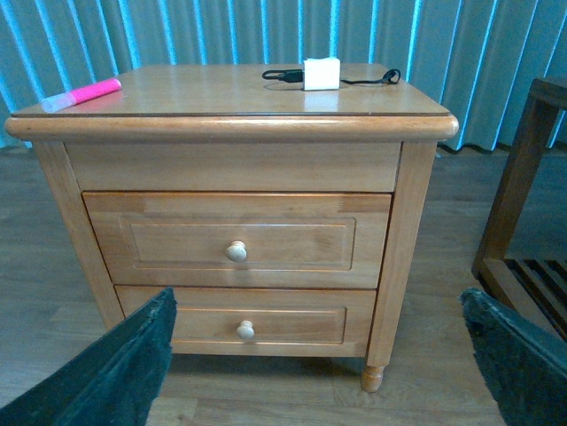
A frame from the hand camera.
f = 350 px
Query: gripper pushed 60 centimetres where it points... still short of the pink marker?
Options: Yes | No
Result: No
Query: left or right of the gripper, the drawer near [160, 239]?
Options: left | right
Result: left
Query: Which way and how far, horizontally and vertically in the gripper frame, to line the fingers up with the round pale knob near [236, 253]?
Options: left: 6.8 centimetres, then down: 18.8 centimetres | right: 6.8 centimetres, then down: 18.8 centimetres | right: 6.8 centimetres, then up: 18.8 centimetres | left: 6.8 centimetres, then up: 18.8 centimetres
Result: left: 6.8 centimetres, then down: 18.8 centimetres
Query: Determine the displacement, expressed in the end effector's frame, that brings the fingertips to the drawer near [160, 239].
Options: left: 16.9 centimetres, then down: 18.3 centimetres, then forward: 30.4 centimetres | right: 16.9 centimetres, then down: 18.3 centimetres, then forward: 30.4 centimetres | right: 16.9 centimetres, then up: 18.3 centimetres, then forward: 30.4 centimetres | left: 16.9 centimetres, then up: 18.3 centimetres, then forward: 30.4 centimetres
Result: left: 16.9 centimetres, then down: 18.3 centimetres, then forward: 30.4 centimetres
